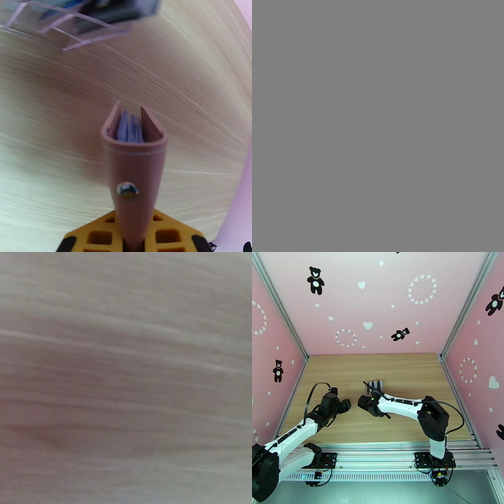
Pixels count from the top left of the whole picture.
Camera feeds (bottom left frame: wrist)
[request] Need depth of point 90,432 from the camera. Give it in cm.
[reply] 16.5 cm.
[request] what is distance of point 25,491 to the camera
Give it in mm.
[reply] 150 mm.
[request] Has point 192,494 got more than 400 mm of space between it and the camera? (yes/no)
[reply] No.
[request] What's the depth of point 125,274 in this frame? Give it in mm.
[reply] 185 mm.
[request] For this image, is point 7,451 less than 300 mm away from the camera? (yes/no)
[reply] Yes.
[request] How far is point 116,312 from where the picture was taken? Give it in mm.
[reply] 180 mm.
